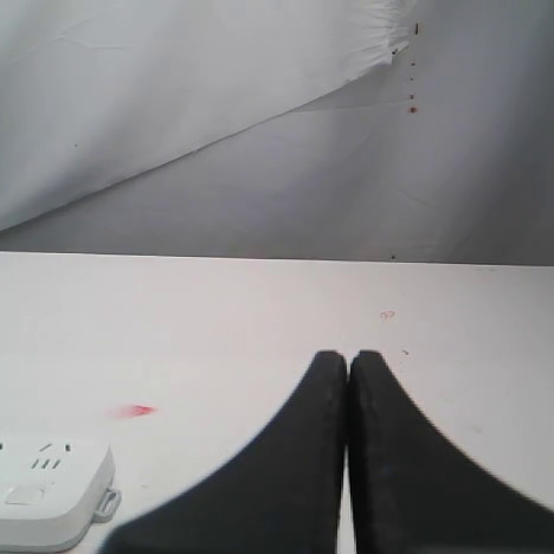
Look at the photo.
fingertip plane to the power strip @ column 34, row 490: 6.7 inches
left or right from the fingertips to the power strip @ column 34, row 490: Left
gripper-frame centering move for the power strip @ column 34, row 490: 6.9 inches left / 6.6 inches down
